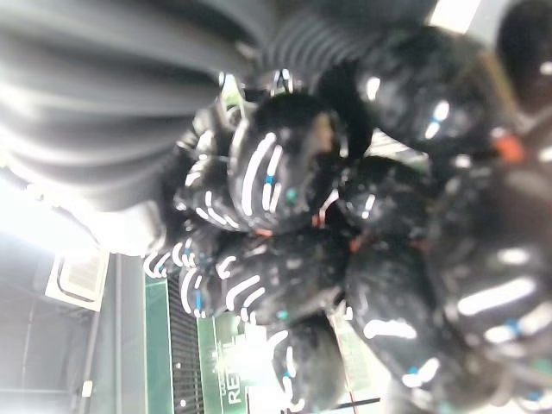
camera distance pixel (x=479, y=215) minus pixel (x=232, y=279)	-3 centimeters
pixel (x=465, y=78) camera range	4 centimeters
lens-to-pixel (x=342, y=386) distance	6 centimeters
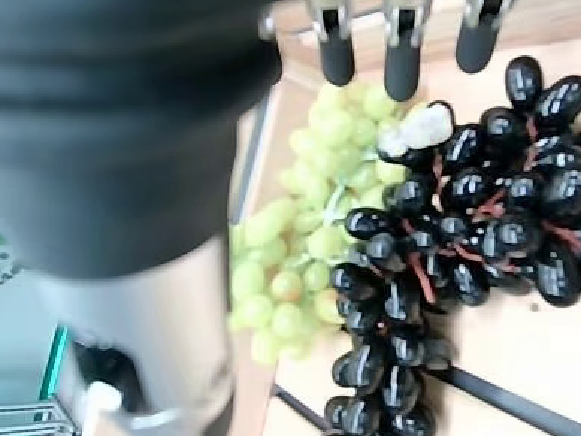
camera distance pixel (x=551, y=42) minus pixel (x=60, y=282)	16 centimeters
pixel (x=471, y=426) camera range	24 centimeters
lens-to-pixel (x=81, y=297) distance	7 centimeters
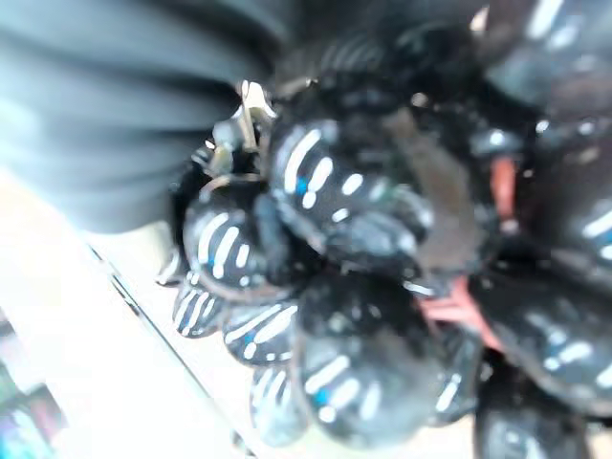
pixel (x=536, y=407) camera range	7 centimeters
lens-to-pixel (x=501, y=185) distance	6 centimeters
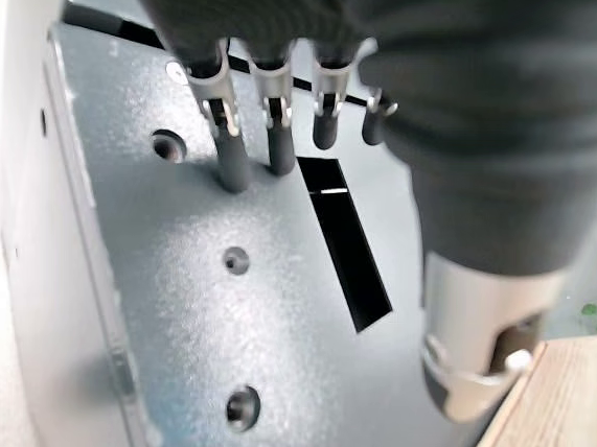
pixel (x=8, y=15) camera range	21 centimeters
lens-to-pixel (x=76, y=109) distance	12 centimeters
